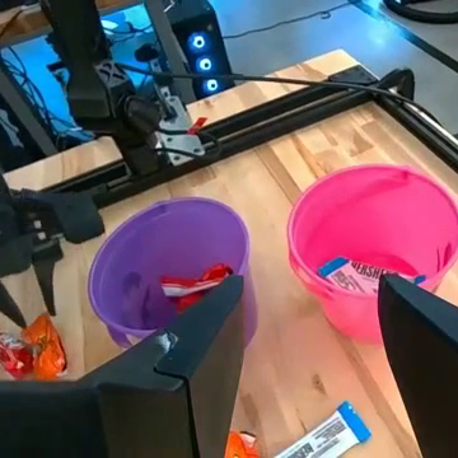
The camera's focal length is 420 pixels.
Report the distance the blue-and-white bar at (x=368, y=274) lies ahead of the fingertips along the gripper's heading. About 294 mm.
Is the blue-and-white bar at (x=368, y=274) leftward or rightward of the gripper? The answer is right.
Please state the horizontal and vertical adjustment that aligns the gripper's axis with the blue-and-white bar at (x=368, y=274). Move 79 mm right and 144 mm down.
